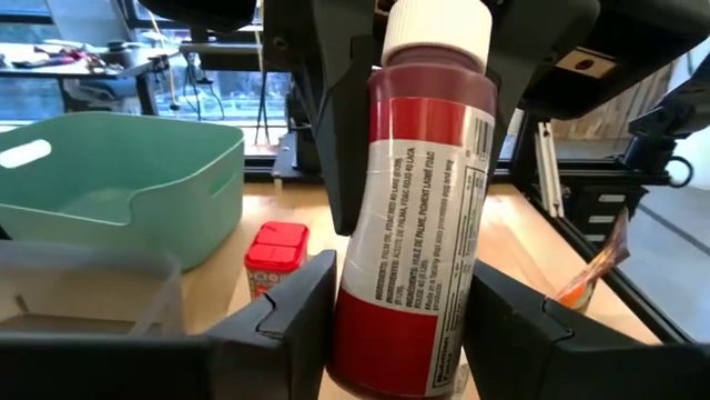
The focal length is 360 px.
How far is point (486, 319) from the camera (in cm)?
7.9
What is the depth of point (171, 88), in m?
2.102
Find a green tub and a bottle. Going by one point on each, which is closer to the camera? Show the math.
Green tub: pixel (119, 181), depth ≈ 51.9 cm
Bottle: pixel (405, 283), depth ≈ 7.8 cm
Compare the depths: 7.8 < 51.9
Answer: bottle
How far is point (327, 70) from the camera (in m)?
0.092
